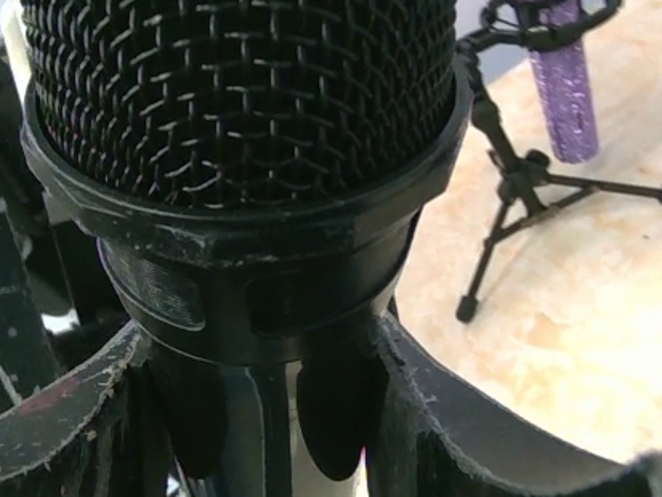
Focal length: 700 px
Question: Find the distance between the surface at 423,358 and the camera.
(A) 11.2 cm (B) 7.9 cm
Answer: (A) 11.2 cm

Question: So how far is the surface at 270,114 from the surface at 178,379?
(A) 2.5 cm (B) 4.8 cm
Answer: (B) 4.8 cm

Question: is the surface at 497,21 nearer to camera compared to the surface at 322,242
(A) No (B) Yes
Answer: (A) No

